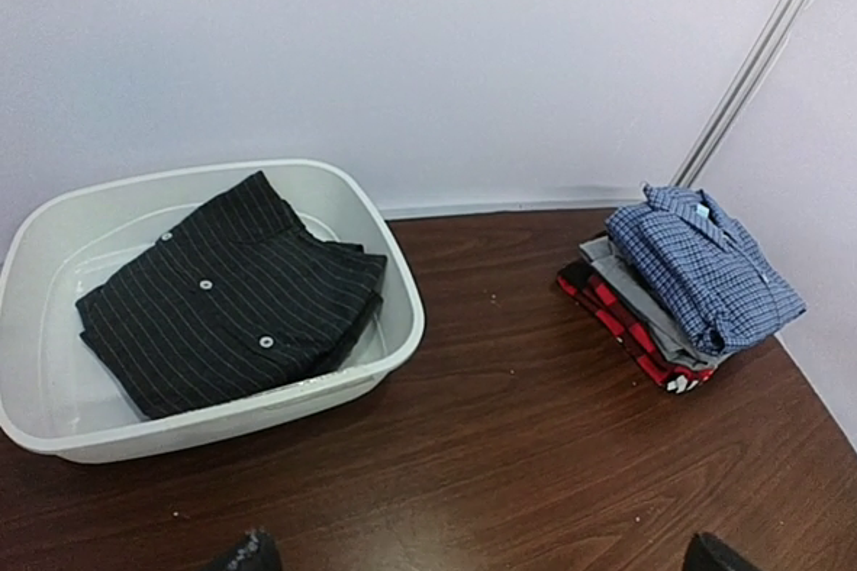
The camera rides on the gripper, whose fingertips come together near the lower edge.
Query: Quick check: fingertips to the cloth near [239, 306], along the approach axis, how far?
Result: roughly 11.9 inches
Query: The cloth near [239, 306], left or right of the fingertips, and how much?
Result: 8.4 inches left
